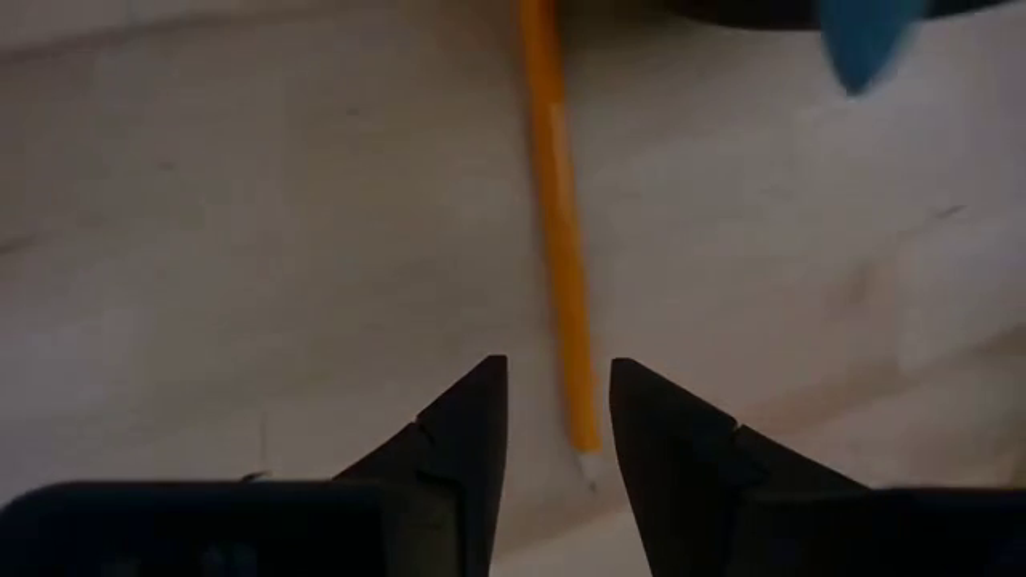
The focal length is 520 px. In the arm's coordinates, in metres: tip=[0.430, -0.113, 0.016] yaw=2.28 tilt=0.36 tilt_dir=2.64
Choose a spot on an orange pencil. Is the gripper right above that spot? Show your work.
Orange pencil: at (555, 225)
Spot straight below the gripper: (528, 351)
Error right in the image ≈ 0.005 m
Error up in the image ≈ 0.032 m
Image right, in the arm's axes = (cos(yaw), sin(yaw)) = (cos(2.28), sin(2.28)) = (-0.651, 0.759)
Image up, in the arm's axes = (-sin(yaw), cos(yaw)) = (-0.759, -0.651)
Move = error right × image right + error up × image up = 0.005 × (-0.651, 0.759) + 0.032 × (-0.759, -0.651) = (-0.028, -0.017) m
Target = tip + move = (0.430, -0.113) + (-0.028, -0.017) = (0.402, -0.130) m
Length of the move = √((-0.028)² + (-0.017)²) = 0.033 m
Lined up (within 0.02 m)? 0.033 ≥ 0.02, so no
